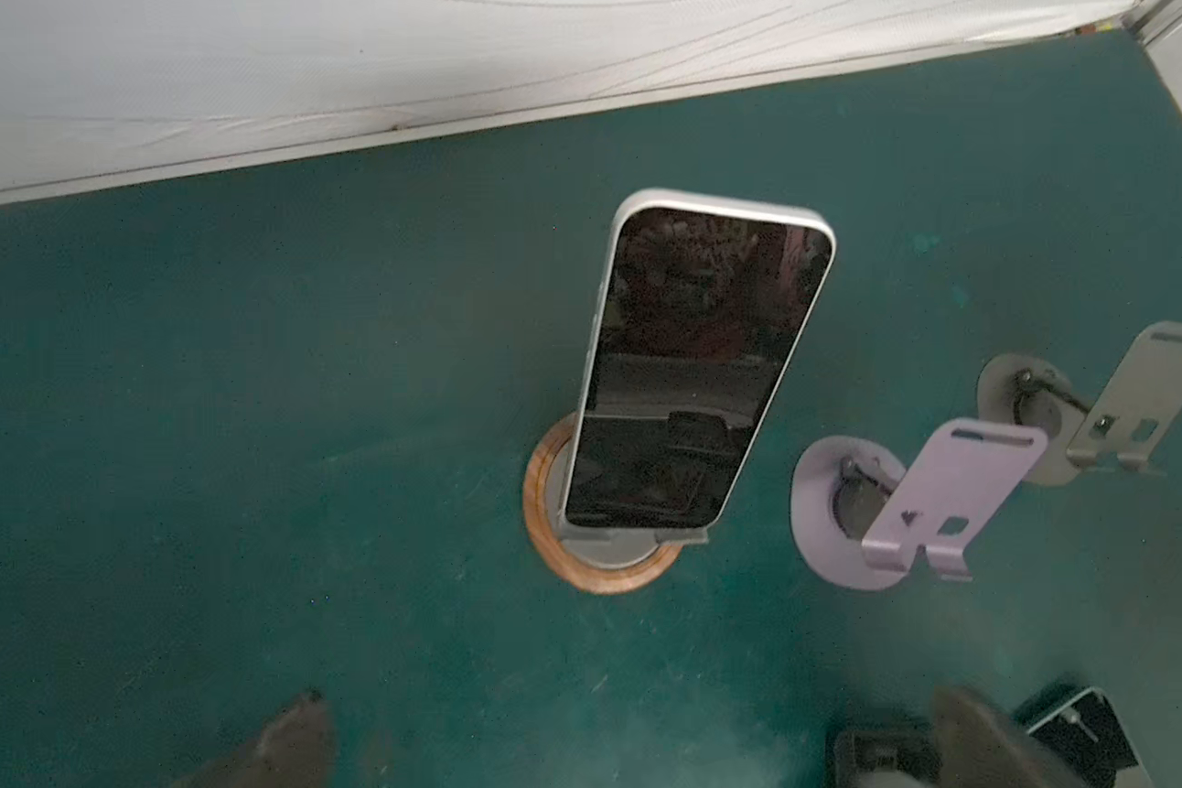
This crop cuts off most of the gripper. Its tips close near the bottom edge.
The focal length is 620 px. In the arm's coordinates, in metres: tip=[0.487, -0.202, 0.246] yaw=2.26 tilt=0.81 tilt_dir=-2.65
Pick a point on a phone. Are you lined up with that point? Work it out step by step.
Phone: pixel (705, 364)
Going straight down, the gripper lands at: (536, 650)
Offset right in the picture ≈ 0.044 m
Offset up in the picture ≈ 0.091 m
Picture right, in the arm's axes = (cos(yaw), sin(yaw)) = (cos(2.26), sin(2.26)) = (-0.636, 0.772)
Picture up, in the arm's axes = (-sin(yaw), cos(yaw)) = (-0.772, -0.636)
Move = offset right · picture right + offset up · picture up = 0.044 · (-0.636, 0.772) + 0.091 · (-0.772, -0.636) = (-0.098, -0.024) m
New position = tip + move = (0.487, -0.202) + (-0.098, -0.024) = (0.389, -0.226) m
Length of the move = √((-0.098)² + (-0.024)²) = 0.101 m
Lined up (within 0.02 m)? 0.101 ≥ 0.02, so no
